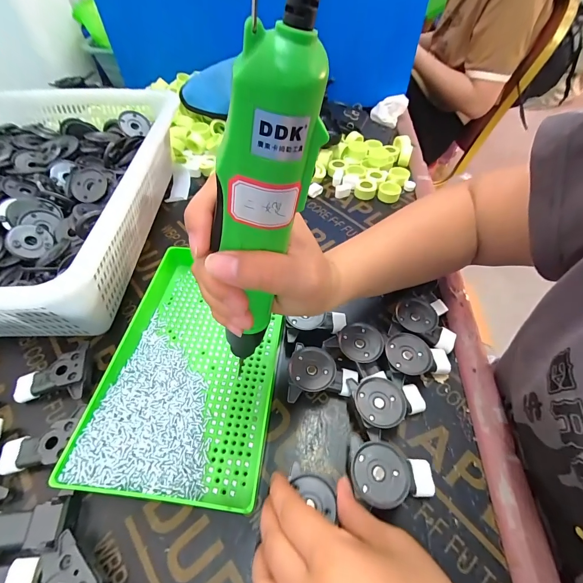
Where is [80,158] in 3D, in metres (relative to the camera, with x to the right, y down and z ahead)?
(-0.296, -0.187, 0.438)

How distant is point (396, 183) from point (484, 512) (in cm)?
43.3

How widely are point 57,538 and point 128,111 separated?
50.4cm

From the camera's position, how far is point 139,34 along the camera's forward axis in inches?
22.86

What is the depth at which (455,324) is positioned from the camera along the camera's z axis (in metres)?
0.34

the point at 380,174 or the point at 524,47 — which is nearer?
the point at 380,174

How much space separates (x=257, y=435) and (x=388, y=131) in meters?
0.62

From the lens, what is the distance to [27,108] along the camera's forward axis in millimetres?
466

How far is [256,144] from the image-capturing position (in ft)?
0.41

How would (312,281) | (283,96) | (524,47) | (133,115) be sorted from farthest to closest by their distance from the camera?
(524,47) > (133,115) > (312,281) > (283,96)

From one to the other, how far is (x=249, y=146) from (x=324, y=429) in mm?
243

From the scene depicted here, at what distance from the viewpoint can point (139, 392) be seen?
0.892 ft

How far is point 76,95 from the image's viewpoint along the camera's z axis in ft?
1.49

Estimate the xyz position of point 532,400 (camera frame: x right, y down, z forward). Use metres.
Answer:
(0.173, 0.078, 0.224)

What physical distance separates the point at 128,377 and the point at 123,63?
2.261ft

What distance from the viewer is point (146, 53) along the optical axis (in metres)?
0.61

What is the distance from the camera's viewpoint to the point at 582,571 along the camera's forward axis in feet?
0.66

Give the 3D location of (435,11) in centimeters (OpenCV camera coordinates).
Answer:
(69.2, -134.7, 149.7)

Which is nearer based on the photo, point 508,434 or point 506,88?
point 508,434

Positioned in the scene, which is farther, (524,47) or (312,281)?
(524,47)

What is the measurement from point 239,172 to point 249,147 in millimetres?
12

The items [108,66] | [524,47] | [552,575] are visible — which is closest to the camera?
[552,575]

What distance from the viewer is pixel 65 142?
17.16 inches
